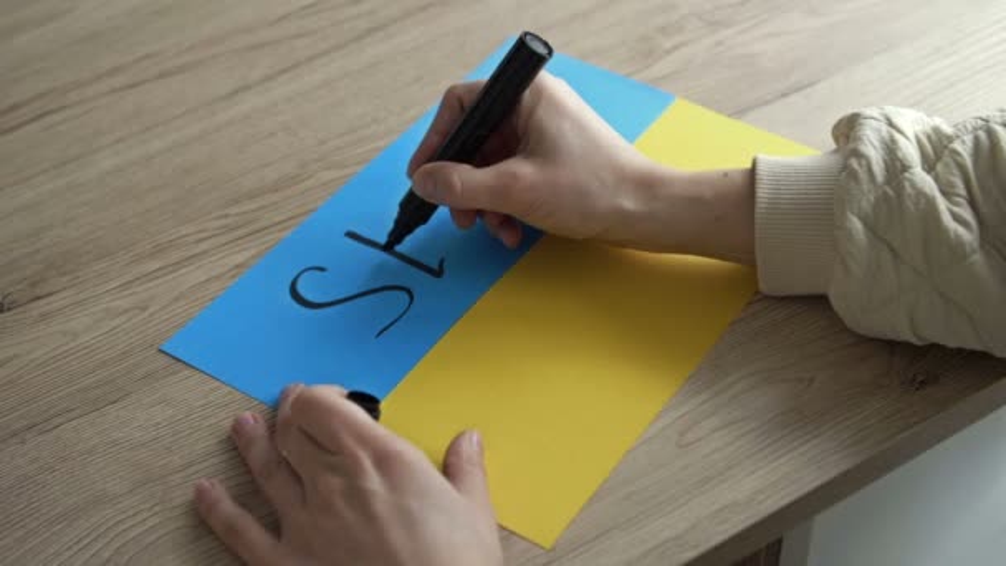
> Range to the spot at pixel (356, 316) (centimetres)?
71.3 cm from the camera.
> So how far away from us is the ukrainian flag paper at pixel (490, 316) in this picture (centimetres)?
Around 71.0 cm.
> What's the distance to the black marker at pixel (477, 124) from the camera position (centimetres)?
Roughly 72.6 cm.
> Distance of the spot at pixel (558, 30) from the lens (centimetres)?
The depth is 83.4 cm.
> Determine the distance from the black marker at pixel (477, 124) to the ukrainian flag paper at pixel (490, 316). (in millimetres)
It's about 82 mm.
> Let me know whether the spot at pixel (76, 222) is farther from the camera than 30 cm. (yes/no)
yes
